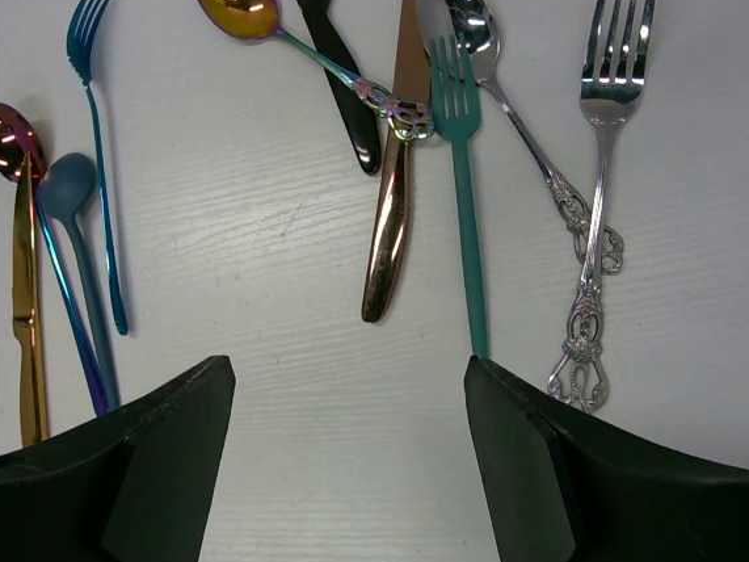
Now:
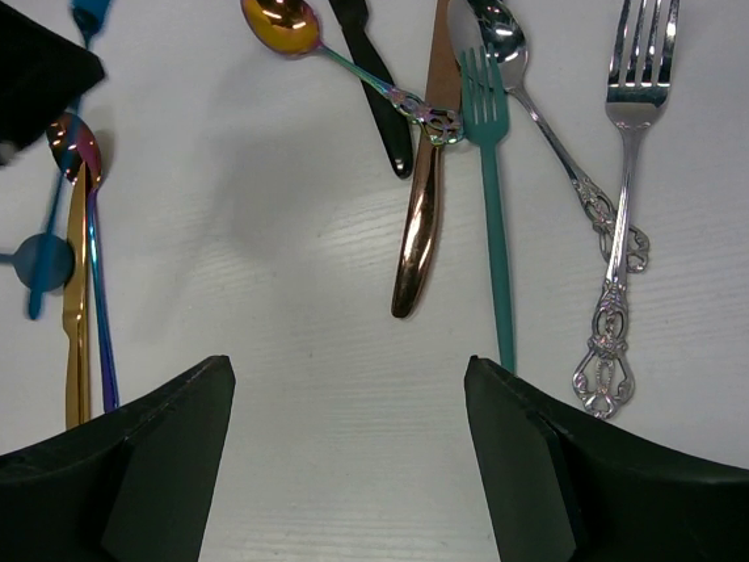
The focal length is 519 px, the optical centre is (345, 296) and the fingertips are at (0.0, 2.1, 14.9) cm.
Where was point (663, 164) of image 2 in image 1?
[638, 162]
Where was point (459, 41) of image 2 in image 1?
[429, 29]
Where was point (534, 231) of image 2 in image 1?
[507, 231]
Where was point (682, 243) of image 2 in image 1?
[656, 244]
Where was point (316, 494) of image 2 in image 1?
[287, 505]
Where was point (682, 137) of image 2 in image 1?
[656, 134]
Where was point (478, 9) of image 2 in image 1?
out of view
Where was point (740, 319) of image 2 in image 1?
[712, 321]
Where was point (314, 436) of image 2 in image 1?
[283, 446]
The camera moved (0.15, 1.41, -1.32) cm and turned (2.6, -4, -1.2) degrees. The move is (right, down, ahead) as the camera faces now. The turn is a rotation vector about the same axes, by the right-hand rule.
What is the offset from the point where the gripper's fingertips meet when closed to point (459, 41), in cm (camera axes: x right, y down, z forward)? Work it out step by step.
Same point in image 1: (429, 29)
Lens distortion: small
Corrected for the turn = (429, 29) rotated by (-2.6, 4, 1.2) degrees = (470, 57)
Parallax in y = 57 - 41 = 16 px
Pixels from centre = 57 - 296 = -239 px
Depth = (focal length * move down - pixels from centre * move ahead) / parallax = (519 * 1.41 - (-239) * (-1.32)) / 16 = (731.79 - 315.48) / 16 = 416.31 / 16 = 26.0 cm
Right of the camera = (x - centre x) * depth / focal length = (459 - 345) * 26.0 / 519 = 5.7 cm
Down from the camera = (y - centre y) * depth / focal length = (41 - 296) * 26.0 / 519 = -12.8 cm
Offset = (right, down, depth) - fingertips = (5.7, -12.8, 26.0) - (0.0, 2.1, 14.9) = (5.7, -14.9, 11.1) cm
Between the fingers? no
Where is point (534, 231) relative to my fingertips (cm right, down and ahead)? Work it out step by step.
Same point in image 1: (507, 231)
Lens distortion: small
Corrected for the turn = (507, 231) rotated by (-2.6, 4, 1.2) degrees = (548, 257)
Parallax in y = 257 - 231 = 26 px
Pixels from centre = 257 - 296 = -39 px
Depth = (focal length * move down - pixels from centre * move ahead) / parallax = (519 * 1.41 - (-39) * (-1.32)) / 26 = (731.79 - 51.48) / 26 = 680.31 / 26 = 26.2 cm
Right of the camera = (x - centre x) * depth / focal length = (534 - 345) * 26.2 / 519 = 9.5 cm
Down from the camera = (y - centre y) * depth / focal length = (231 - 296) * 26.2 / 519 = -3.3 cm
Offset = (right, down, depth) - fingertips = (9.5, -3.3, 26.2) - (0.0, 2.1, 14.9) = (9.5, -5.4, 11.3) cm
Between the fingers? no
